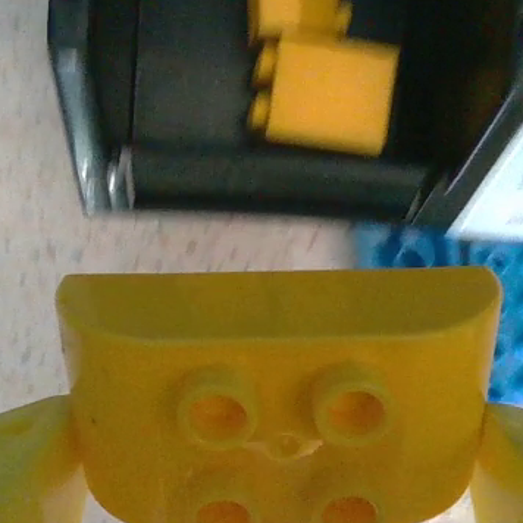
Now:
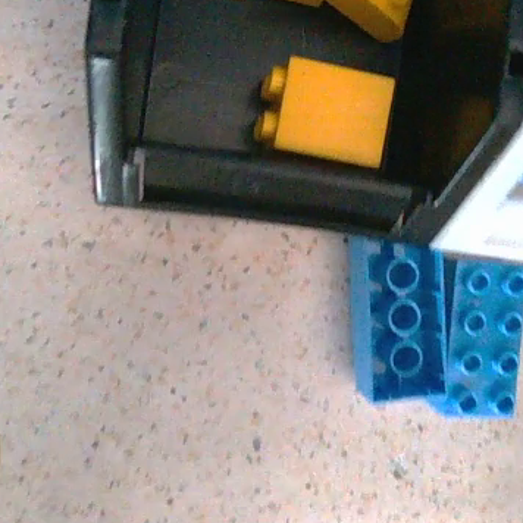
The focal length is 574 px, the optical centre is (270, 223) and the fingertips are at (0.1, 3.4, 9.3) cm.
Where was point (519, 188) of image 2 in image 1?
out of view
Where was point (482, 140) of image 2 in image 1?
[498, 112]
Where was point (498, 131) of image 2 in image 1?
[515, 100]
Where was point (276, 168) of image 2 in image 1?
[272, 161]
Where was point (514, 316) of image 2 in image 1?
out of view
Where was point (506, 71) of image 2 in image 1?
[518, 35]
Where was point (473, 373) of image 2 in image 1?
[497, 361]
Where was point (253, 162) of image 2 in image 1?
[247, 157]
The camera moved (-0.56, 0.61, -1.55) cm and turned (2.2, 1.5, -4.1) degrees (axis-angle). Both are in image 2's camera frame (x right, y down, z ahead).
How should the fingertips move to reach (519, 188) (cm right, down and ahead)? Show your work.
Same point in image 1: out of view, so can't triangulate
Depth ≈ 20.7 cm
Right of the camera = (x − centre x) × depth / focal length = (519 − 270) × 20.7 / 574 = 9.0 cm
Down from the camera = (y − centre y) × depth / focal length = (188 − 223) × 20.7 / 574 = -1.3 cm
Offset = (right, down, depth) − fingertips = (9.0, -1.3, 20.7) − (0.1, 3.4, 9.3) = (8.9, -4.7, 11.4) cm
Is that point where the fingertips would close? no
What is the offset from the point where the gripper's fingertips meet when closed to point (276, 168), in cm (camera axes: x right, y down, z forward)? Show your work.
Same point in image 1: (272, 161)
Lens distortion: small, but the shift is too small to rely on once the turn is undone
Depth ≈ 18.4 cm
Right of the camera = (x − centre x) × depth / focal length = (276 − 270) × 18.4 / 574 = 0.2 cm
Down from the camera = (y − centre y) × depth / focal length = (168 − 223) × 18.4 / 574 = -1.8 cm
Offset = (right, down, depth) − fingertips = (0.2, -1.8, 18.4) − (0.1, 3.4, 9.3) = (0.1, -5.2, 9.1) cm
Is that point where the fingertips would close? no
